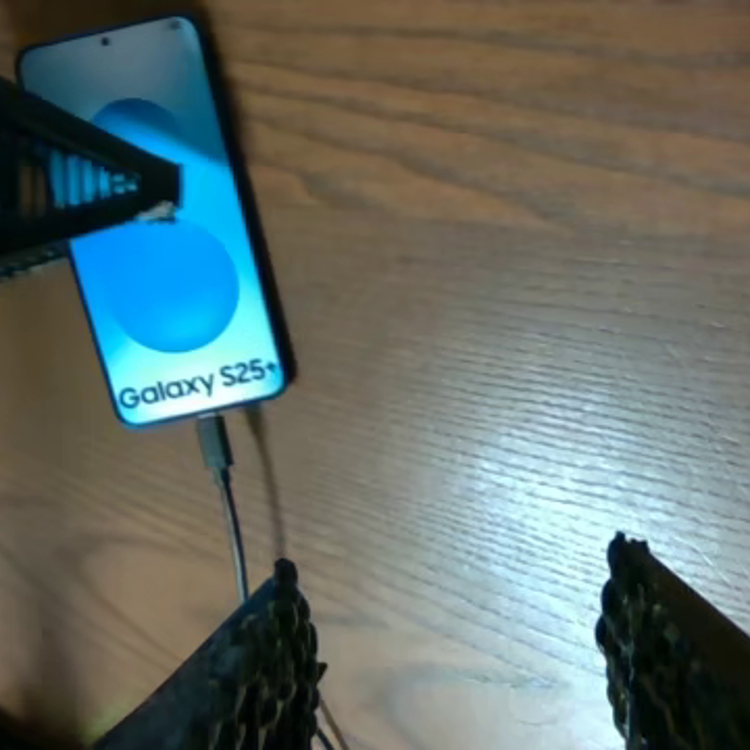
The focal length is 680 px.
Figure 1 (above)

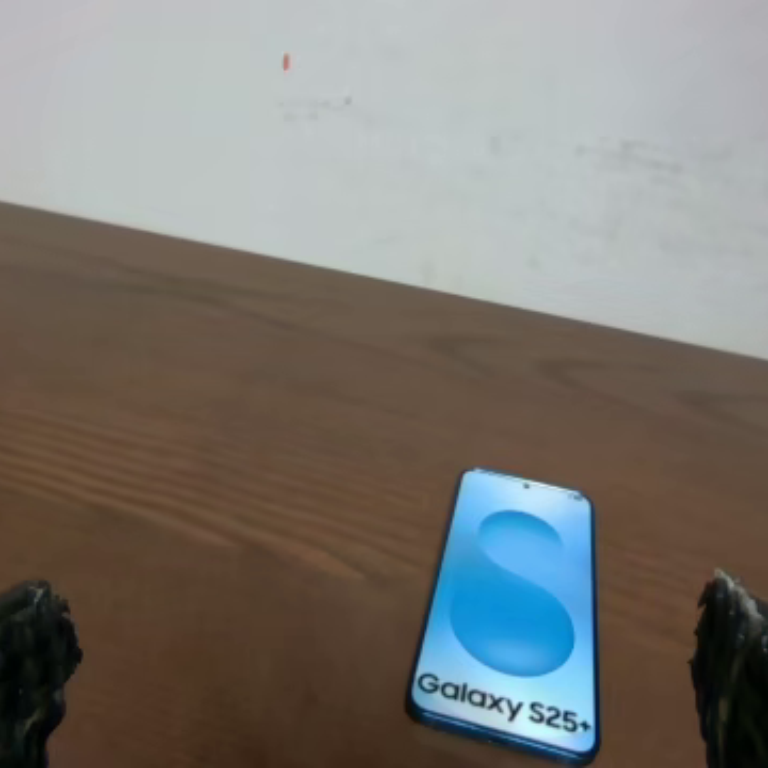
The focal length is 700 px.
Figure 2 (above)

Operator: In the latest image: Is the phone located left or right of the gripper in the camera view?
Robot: Right
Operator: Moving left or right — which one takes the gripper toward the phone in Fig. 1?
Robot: Left
